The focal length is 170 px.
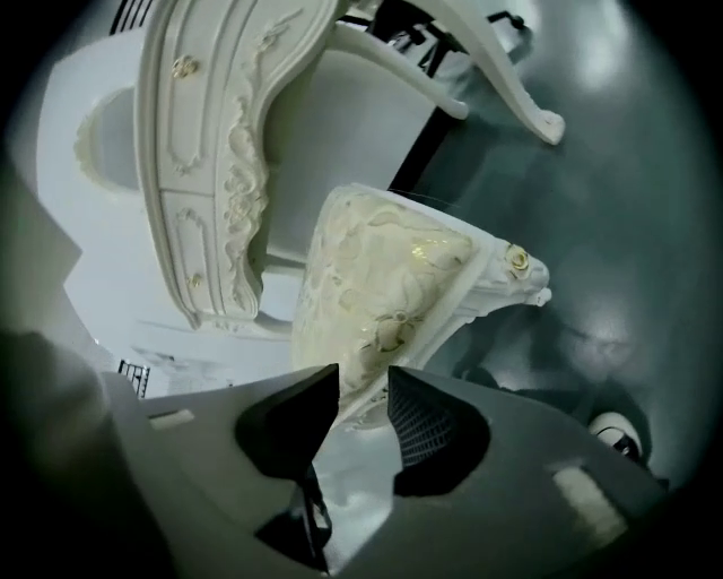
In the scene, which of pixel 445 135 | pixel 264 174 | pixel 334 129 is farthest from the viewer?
pixel 445 135

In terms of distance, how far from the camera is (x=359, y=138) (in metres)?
0.500

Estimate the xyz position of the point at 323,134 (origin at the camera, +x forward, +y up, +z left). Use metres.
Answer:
(0.458, 0.508, 0.130)

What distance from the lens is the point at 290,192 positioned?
586 mm

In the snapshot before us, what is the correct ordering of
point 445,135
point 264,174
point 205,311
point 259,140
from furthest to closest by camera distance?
1. point 445,135
2. point 205,311
3. point 264,174
4. point 259,140

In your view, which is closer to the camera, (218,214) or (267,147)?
(218,214)

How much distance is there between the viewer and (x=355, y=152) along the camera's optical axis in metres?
0.535

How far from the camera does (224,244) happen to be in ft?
0.932

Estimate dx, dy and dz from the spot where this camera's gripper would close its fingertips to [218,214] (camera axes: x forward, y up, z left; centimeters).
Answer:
(13.5, 18.0, 25.2)

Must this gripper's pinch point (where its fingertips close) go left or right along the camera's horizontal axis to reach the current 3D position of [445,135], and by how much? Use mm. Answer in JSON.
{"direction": "right", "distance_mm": 353}

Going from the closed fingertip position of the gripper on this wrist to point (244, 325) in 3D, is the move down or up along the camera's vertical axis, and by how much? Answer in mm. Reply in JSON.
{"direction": "down", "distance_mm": 85}

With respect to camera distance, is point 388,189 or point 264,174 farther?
point 388,189

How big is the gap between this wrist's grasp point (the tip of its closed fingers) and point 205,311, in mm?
523

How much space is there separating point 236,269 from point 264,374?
1.379 meters

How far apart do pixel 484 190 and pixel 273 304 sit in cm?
125.8

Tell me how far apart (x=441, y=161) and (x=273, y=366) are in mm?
1845

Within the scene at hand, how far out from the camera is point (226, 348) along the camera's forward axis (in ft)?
4.043

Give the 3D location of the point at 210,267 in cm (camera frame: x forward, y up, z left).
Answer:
(30.7, 3.8, 33.9)

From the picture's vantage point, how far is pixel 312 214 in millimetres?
683

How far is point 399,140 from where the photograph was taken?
53.3 centimetres

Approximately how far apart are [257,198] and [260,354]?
1.562m

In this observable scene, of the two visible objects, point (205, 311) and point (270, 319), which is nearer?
point (205, 311)

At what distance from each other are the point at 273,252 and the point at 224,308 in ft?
1.433

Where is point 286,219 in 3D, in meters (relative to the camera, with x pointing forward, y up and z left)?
(0.667, 0.275, 0.322)

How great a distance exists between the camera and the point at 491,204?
0.391m

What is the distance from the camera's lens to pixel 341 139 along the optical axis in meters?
0.488

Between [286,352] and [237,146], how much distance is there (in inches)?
65.94
